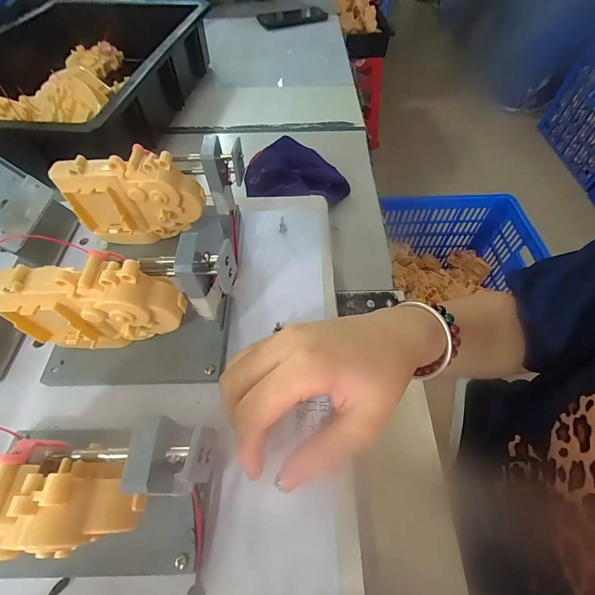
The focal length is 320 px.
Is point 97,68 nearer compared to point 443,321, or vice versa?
point 443,321

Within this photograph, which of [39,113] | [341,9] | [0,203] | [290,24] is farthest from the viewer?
[341,9]

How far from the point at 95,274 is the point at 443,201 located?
1011mm

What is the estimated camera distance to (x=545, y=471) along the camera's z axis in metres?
0.253

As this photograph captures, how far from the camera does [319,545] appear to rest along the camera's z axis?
0.559ft

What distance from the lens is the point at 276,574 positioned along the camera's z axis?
0.544 ft

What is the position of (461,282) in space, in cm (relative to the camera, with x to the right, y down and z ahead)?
(52.0, -4.9, 99.9)

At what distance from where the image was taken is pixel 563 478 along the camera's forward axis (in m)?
0.230

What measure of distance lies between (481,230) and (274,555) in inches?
44.53

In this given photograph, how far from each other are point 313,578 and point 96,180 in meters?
0.276

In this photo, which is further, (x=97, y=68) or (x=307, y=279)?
(x=97, y=68)

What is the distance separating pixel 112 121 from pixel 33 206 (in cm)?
22.8

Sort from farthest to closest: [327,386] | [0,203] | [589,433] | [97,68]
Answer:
[97,68] > [0,203] > [589,433] > [327,386]

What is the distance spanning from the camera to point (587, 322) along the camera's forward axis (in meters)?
0.236

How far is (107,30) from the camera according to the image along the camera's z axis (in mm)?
614

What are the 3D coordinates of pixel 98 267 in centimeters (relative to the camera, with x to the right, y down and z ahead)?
(-10.7, -1.6, 17.0)

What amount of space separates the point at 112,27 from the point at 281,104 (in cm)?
35.9

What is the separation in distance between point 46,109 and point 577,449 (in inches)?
25.04

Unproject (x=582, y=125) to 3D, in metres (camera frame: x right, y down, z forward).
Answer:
(1.360, -0.820, 1.510)

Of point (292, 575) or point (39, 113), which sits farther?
point (39, 113)

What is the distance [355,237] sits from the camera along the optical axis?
1.230ft

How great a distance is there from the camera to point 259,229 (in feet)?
0.968

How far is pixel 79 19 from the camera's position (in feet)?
1.961
